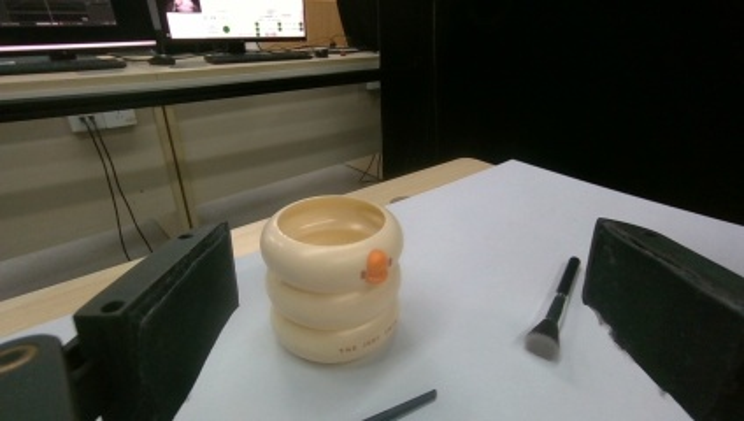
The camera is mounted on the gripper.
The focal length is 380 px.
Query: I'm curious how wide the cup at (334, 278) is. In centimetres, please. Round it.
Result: 9 cm
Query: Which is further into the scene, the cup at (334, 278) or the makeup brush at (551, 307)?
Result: the makeup brush
